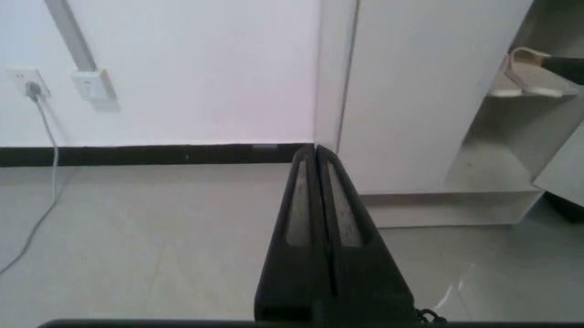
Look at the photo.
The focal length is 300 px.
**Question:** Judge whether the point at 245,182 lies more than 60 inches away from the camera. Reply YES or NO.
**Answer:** NO

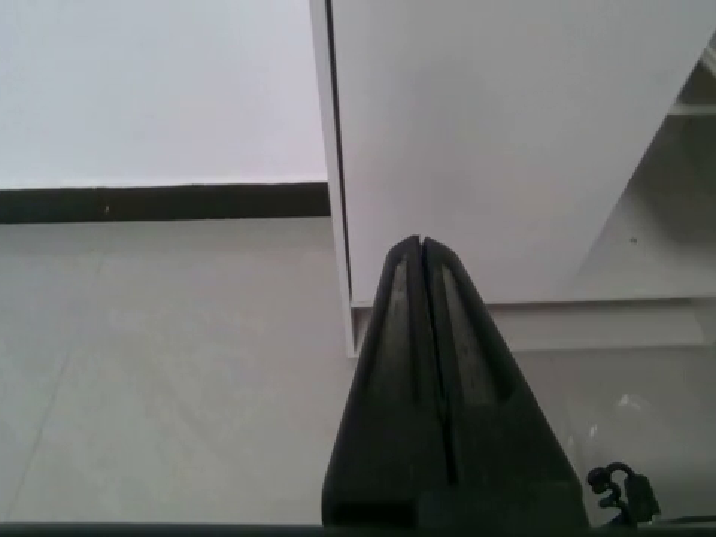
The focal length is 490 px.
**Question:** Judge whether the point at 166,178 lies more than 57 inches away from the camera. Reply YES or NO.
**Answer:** NO

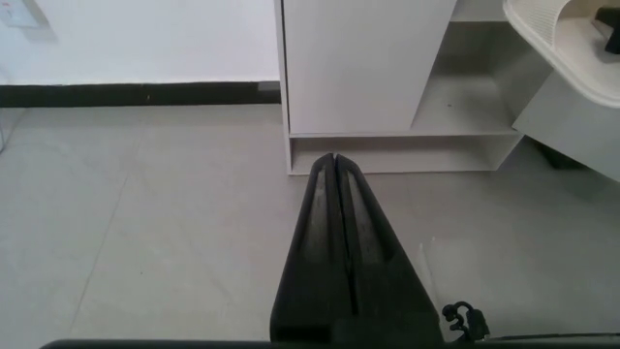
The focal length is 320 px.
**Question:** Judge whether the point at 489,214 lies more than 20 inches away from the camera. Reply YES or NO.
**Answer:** YES

